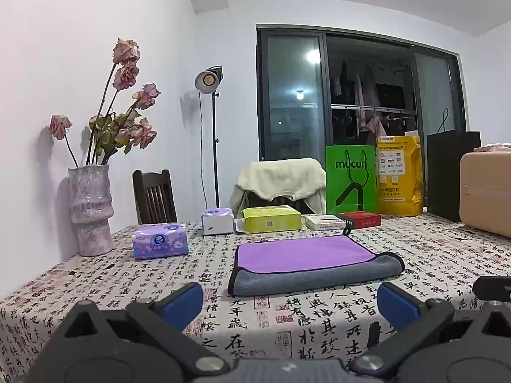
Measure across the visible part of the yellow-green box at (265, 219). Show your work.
True size ≈ 18.2 cm
Opposite edges: (241, 221), (300, 217)
Size in pixels = √((300 - 241)² + (221 - 217)²) = 59 px
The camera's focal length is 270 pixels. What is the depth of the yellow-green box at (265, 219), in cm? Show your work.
Distance from the camera = focal length × true size / size in pixels = 270 × 18.2 / 59 = 83.3 cm
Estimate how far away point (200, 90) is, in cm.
180.2
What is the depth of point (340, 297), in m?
0.388
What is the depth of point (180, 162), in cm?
182.9
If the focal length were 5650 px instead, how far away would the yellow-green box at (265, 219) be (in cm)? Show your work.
Distance from the camera = focal length × true size / size in pixels = 5650 × 18.2 / 59 = 1742.9 cm
